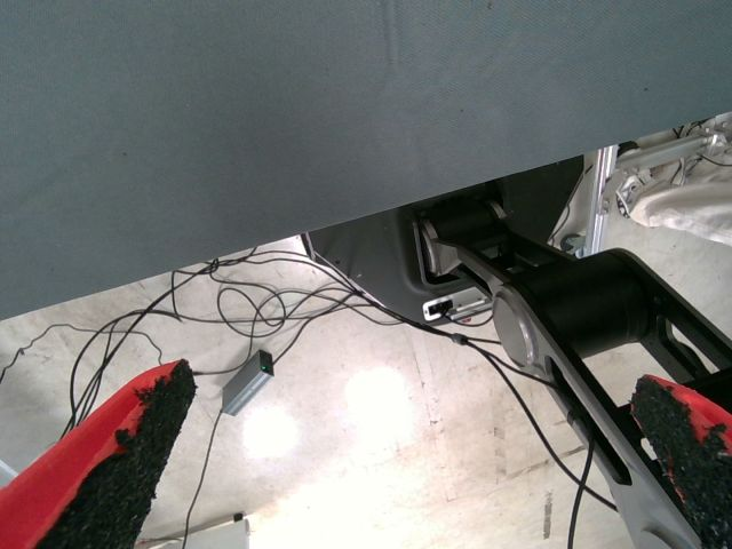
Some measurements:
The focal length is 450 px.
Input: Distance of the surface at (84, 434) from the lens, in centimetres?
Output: 6.8 cm
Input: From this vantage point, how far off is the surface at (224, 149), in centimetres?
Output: 19.2 cm
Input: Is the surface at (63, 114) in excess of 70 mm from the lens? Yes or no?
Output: yes
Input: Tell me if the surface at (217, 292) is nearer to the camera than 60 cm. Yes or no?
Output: no
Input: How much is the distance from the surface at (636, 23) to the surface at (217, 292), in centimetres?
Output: 113.0 cm
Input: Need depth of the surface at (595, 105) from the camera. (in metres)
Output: 0.230 m
